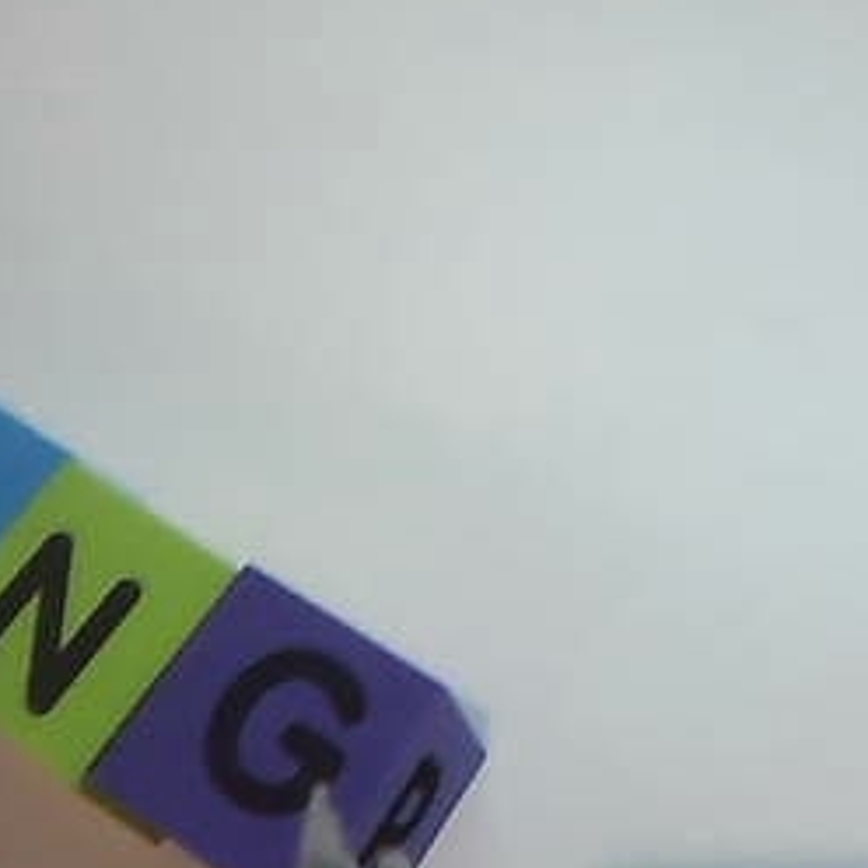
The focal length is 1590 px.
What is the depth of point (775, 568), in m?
0.358
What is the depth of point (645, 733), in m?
0.343
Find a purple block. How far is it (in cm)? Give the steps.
Pixel: (274, 701)
Opposite edges: (165, 674), (428, 842)
Size in the image = sqrt((428 - 165)**2 + (842 - 674)**2) = 312 px
Real size ~ 6.5 cm
Distance from the camera = focal length * real size / size in the image = 1590 * 6.5 / 312 = 33.1 cm
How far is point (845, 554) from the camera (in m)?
0.357
